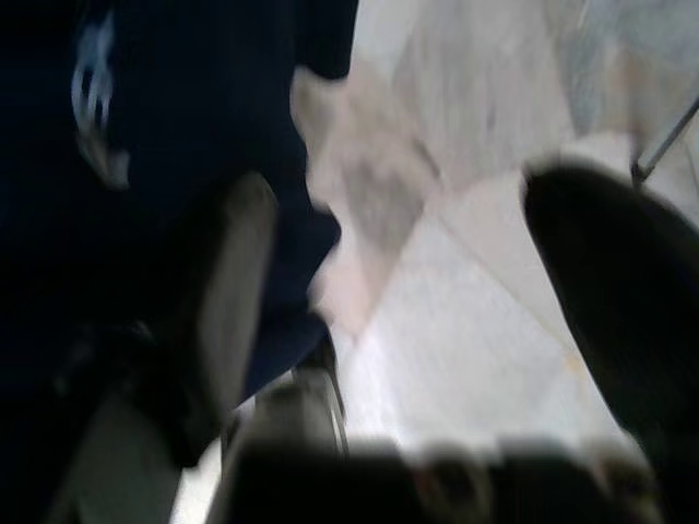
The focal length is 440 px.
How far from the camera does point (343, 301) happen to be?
0.63 meters

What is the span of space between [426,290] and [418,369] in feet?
0.38

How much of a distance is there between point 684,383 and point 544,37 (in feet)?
2.48

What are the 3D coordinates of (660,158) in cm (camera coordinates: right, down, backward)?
(47.1, -14.7, -65.6)

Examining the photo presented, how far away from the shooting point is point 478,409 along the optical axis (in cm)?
63.5

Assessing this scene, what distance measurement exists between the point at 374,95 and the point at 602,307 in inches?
24.66

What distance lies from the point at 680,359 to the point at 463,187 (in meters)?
0.62

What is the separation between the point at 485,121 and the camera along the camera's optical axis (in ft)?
2.18

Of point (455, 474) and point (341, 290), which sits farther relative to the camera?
point (341, 290)

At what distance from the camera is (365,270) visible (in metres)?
0.64

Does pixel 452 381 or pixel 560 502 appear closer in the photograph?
pixel 560 502

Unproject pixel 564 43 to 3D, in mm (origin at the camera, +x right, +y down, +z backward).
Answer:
(335, -331, -676)

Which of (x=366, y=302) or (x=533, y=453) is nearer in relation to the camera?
(x=533, y=453)

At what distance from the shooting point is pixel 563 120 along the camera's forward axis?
675 mm

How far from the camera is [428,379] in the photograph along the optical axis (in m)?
0.64

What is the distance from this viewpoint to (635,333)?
0.220ft

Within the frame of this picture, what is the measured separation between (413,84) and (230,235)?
64.8 cm

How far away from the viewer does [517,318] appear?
64.0cm

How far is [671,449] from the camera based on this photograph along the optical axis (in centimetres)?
6.1

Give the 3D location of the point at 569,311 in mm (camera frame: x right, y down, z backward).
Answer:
(42, 11, -83)

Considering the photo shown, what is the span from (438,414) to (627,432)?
60.7 centimetres
